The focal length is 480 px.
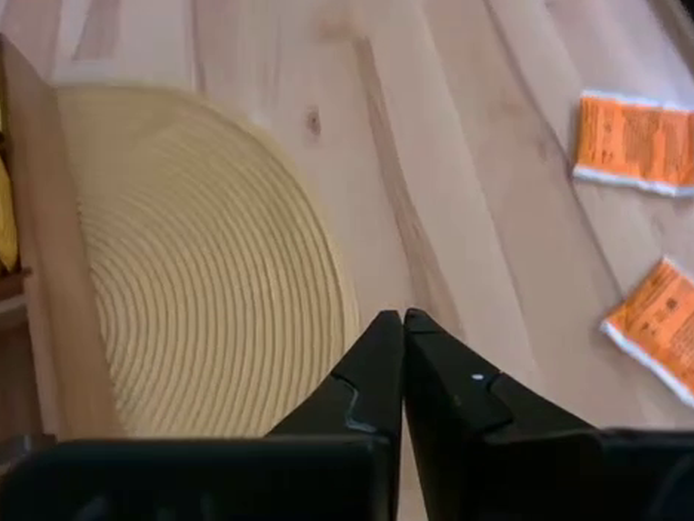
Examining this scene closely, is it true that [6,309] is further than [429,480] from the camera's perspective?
Yes

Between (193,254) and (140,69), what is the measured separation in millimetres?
152

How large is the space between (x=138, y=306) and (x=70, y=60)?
0.659 ft

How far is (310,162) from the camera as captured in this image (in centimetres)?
30.1

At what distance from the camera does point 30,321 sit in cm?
21.4

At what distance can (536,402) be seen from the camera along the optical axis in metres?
0.07

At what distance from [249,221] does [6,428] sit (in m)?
0.16

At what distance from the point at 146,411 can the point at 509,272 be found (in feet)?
0.67

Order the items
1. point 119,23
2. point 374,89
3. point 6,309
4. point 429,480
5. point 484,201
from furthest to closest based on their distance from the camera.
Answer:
1. point 119,23
2. point 374,89
3. point 484,201
4. point 6,309
5. point 429,480

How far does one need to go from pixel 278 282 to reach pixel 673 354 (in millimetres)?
213

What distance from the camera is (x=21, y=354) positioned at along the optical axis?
0.25 meters

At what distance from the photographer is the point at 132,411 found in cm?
24.7

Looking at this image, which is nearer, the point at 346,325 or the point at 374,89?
the point at 346,325

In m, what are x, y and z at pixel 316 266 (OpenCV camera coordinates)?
(-0.017, 0.003, 0.273)

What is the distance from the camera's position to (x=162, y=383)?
25.3 cm

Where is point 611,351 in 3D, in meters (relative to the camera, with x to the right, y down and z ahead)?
(0.139, 0.047, 0.247)

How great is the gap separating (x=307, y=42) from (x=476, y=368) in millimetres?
318

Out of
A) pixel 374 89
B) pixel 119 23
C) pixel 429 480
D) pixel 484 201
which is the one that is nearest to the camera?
pixel 429 480

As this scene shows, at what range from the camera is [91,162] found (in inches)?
12.14

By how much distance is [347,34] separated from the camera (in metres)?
0.34

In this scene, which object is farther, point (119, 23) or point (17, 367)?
point (119, 23)

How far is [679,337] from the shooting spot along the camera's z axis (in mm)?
245

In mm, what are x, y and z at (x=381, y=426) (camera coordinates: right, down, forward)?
(4, 21, 60)
